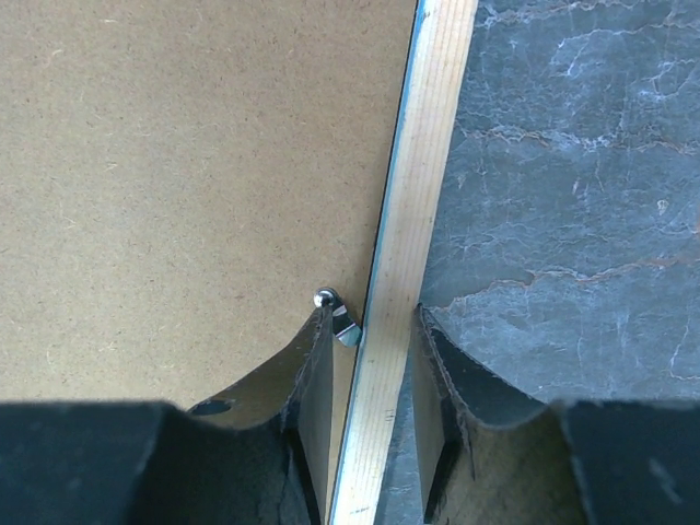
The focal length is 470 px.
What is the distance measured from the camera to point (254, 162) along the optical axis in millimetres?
145

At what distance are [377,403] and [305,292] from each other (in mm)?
47

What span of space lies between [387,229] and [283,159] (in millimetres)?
38

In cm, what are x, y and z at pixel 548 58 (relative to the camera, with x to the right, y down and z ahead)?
(6.2, -6.4, 14.4)

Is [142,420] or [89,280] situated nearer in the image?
[142,420]

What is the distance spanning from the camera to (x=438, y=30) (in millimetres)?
133

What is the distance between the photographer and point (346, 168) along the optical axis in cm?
14.5

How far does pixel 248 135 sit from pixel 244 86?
1.3cm

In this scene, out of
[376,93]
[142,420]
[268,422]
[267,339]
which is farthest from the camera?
[267,339]

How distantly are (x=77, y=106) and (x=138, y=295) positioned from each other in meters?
0.06

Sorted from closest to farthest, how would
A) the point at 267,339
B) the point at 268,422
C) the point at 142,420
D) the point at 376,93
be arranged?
the point at 142,420
the point at 268,422
the point at 376,93
the point at 267,339

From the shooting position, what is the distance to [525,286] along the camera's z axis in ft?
0.54

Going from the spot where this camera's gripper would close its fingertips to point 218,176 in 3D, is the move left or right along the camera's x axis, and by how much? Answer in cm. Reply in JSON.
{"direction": "left", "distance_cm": 4.7}

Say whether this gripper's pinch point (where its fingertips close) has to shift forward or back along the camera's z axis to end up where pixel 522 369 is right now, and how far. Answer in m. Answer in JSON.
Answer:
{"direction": "forward", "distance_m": 0.023}

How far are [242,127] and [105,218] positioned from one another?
1.98 inches

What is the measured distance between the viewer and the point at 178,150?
143 millimetres

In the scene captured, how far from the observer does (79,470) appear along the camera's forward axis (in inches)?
1.27

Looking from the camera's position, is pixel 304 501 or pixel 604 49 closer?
pixel 304 501

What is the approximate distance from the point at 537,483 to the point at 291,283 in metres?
0.12

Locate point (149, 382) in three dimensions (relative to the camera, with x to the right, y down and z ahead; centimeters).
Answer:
(-6.8, 4.1, 16.4)

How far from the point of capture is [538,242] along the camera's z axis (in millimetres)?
159

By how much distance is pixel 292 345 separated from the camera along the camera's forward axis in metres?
0.11

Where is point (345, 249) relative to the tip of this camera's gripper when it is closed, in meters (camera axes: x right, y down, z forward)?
(-0.009, -0.021, 0.003)

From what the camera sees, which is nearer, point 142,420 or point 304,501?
point 142,420

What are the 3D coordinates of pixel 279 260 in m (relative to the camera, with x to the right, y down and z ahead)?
(-0.022, -0.001, 0.153)

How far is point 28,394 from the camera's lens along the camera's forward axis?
164mm

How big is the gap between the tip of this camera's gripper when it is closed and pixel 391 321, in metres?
0.01
